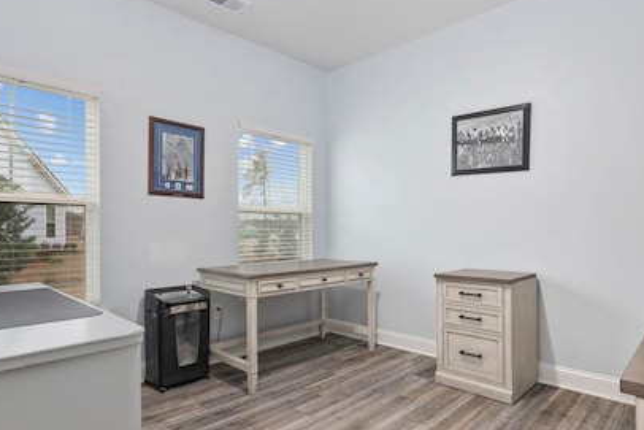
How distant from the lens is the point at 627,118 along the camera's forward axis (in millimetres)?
2723

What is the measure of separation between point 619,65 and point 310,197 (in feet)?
8.88

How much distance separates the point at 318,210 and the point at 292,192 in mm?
380

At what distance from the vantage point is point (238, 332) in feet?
11.5

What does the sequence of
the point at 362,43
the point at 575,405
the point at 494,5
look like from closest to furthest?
1. the point at 575,405
2. the point at 494,5
3. the point at 362,43

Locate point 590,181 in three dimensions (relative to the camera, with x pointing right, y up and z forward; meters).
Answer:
(1.82, 0.21, 2.83)

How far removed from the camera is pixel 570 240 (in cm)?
289

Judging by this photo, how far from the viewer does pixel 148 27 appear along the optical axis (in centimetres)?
309

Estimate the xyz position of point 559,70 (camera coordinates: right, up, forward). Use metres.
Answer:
(1.68, 1.02, 3.01)

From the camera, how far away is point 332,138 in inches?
175

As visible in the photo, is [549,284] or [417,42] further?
[417,42]

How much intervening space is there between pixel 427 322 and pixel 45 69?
348cm

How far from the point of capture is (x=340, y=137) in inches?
172

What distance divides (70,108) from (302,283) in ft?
6.62

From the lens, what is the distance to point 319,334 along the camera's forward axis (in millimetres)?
4139

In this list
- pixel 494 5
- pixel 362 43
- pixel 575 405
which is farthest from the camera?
pixel 362 43

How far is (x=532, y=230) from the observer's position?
306 centimetres

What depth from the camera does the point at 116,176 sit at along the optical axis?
113 inches

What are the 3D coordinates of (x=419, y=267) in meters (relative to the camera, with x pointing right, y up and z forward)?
(0.88, -0.49, 3.68)

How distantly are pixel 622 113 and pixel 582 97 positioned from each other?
0.27 metres

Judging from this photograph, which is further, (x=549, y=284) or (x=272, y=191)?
(x=272, y=191)

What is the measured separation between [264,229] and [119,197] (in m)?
1.40

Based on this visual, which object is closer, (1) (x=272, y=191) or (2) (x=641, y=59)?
(2) (x=641, y=59)
